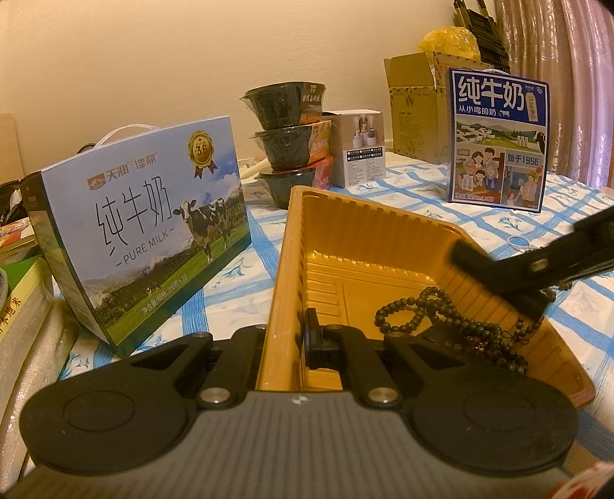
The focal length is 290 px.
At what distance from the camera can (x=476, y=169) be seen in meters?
0.488

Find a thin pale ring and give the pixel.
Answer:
(518, 242)

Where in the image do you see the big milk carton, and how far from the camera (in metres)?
[146, 238], 0.266 metres

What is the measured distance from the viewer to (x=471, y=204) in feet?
1.690

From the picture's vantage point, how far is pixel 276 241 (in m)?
0.453

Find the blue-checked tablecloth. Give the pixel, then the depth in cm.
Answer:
[230, 276], 37.3 cm

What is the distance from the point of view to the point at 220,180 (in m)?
0.368

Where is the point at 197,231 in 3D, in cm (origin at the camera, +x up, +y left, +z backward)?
(1.5, 12.4, -33.8)

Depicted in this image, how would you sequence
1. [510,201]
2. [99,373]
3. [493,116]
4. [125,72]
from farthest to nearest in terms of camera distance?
[125,72] → [510,201] → [493,116] → [99,373]

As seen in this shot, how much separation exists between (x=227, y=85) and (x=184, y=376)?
1.192 m

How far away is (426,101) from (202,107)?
0.848m

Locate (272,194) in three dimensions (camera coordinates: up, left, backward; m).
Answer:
(0.103, 0.055, -0.600)

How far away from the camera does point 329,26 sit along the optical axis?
3.376ft

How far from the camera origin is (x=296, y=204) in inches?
9.71

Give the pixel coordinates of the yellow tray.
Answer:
[292, 246]

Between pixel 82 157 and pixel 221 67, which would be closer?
pixel 82 157

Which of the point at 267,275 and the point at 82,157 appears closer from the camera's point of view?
the point at 82,157

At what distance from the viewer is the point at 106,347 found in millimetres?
254

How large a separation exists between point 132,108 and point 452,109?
1097 mm

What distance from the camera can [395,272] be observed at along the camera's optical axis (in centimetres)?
31.8

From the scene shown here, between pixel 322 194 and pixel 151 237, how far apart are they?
187 mm
